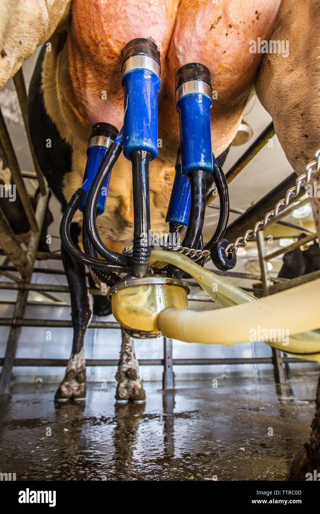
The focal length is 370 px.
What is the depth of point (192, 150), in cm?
57.8
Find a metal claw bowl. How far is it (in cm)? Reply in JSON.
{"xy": [146, 302], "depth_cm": 51.6}
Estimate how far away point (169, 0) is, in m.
0.58
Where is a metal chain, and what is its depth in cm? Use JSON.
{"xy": [182, 249], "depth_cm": 56.2}
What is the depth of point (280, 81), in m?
0.57
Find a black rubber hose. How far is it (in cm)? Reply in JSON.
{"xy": [141, 212], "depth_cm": 52.0}
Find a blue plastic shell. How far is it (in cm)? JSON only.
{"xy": [140, 111], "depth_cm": 54.3}
